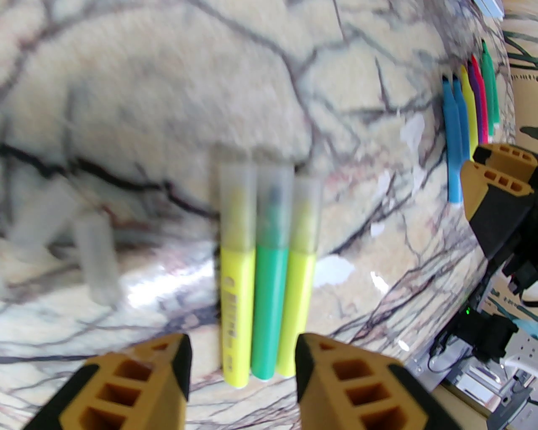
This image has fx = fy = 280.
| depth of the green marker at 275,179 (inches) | 5 |
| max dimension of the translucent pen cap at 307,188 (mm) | 36 |
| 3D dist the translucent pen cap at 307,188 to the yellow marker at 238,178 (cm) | 3 |
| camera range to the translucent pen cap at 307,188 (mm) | 125 |
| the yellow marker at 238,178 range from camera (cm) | 11 |
